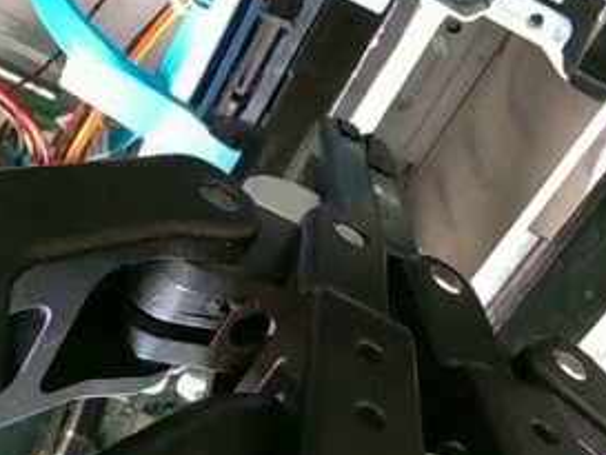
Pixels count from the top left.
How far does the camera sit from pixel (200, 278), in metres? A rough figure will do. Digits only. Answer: 0.12
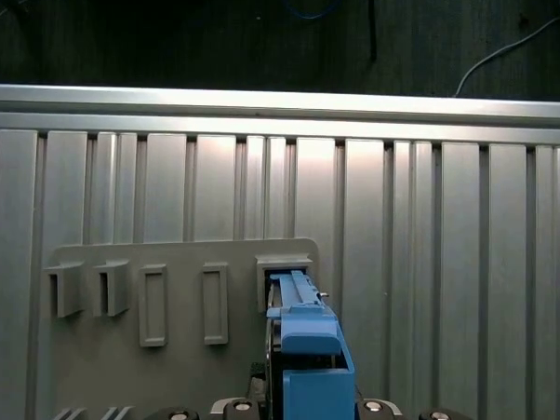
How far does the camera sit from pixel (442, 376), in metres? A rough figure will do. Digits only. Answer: 0.29
